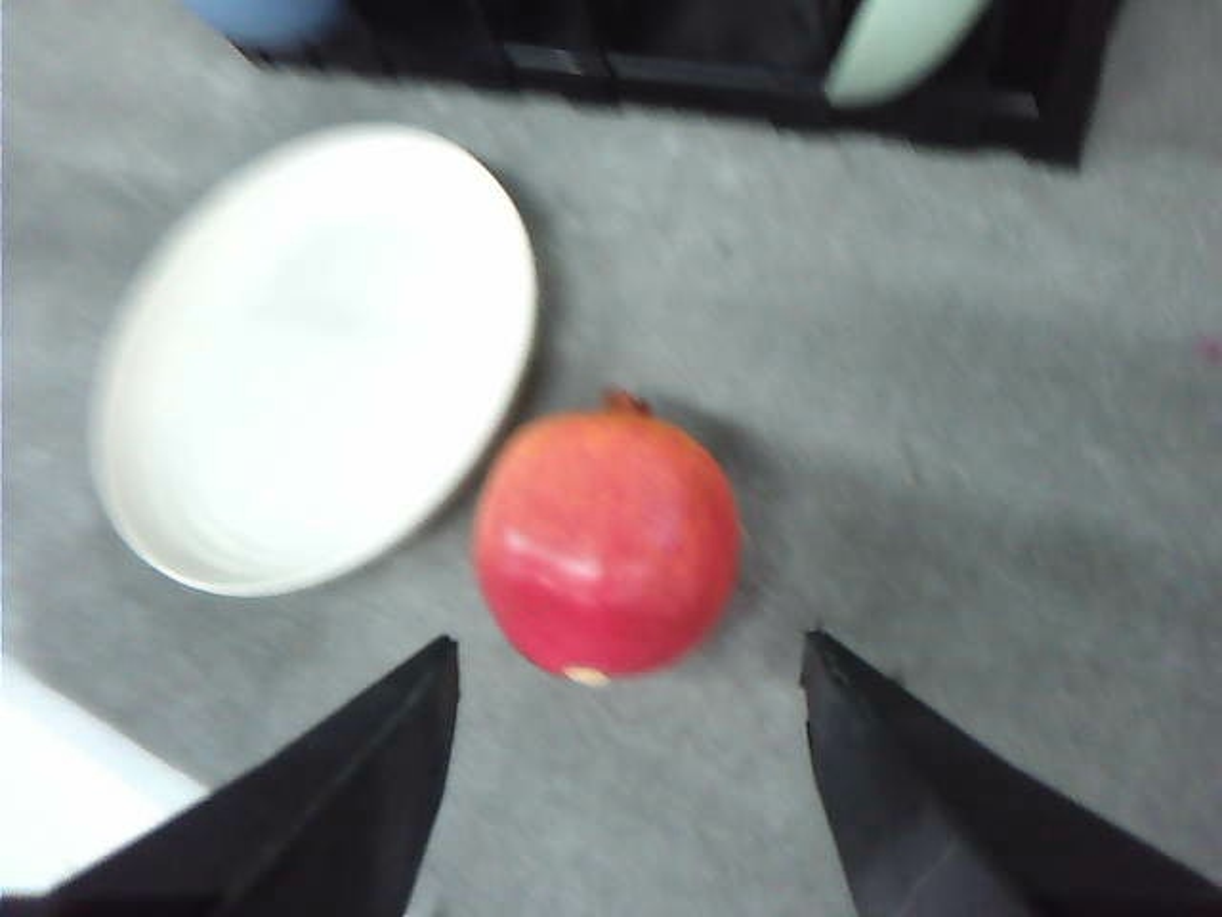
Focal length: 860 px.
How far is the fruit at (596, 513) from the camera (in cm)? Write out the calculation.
Actual size ~ 7.4 cm
Endpoints: (560, 416), (654, 668)
Size in pixels = sqrt((654 - 560)**2 + (668 - 416)**2) = 269 px
Distance = focal length * actual size / size in pixels = 860 * 7.4 / 269 = 23.7 cm
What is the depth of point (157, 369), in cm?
39.5
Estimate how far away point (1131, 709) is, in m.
0.23
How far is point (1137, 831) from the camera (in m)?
0.22
